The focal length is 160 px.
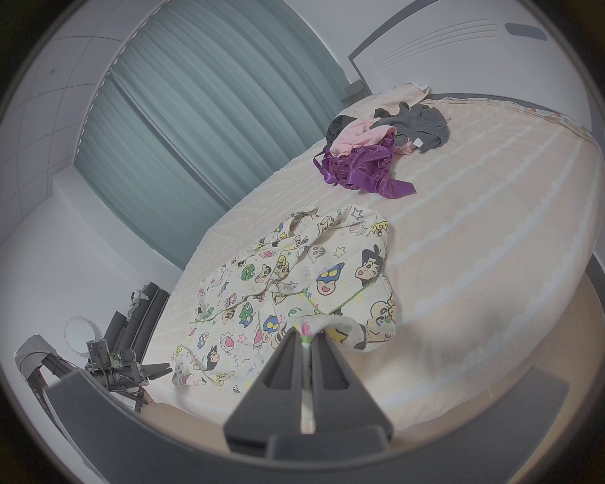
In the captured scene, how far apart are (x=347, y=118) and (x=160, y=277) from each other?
2859 mm

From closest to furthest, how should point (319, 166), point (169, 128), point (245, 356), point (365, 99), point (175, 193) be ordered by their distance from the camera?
point (245, 356) → point (319, 166) → point (365, 99) → point (169, 128) → point (175, 193)

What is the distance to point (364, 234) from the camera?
26.0 cm

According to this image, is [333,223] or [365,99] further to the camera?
[365,99]

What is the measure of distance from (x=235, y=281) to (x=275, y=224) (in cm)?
22.6

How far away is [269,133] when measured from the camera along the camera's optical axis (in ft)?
4.41

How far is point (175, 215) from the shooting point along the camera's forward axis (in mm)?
1724

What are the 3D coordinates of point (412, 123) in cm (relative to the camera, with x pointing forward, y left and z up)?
(33.3, -30.6, 32.8)

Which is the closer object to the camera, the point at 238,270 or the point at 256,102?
the point at 238,270

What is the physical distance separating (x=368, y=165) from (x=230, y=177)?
159.3cm

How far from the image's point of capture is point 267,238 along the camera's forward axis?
0.44 meters

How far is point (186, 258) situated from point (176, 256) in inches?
7.01

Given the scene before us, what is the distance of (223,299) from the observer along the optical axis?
40.2cm

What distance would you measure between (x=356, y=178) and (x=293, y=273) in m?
0.24

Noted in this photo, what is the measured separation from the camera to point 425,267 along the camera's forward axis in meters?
0.17

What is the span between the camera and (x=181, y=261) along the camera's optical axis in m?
2.19

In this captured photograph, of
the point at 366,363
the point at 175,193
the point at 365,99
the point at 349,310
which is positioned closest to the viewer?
the point at 366,363

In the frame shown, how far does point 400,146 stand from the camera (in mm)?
335

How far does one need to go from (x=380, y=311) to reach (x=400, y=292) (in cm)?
3.6

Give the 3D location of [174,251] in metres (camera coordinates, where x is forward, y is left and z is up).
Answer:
(2.057, 1.904, -0.136)

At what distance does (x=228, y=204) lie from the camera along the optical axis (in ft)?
5.68

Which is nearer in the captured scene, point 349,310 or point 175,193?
point 349,310

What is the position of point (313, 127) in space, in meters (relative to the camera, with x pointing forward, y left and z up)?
(1.348, -0.112, 1.079)
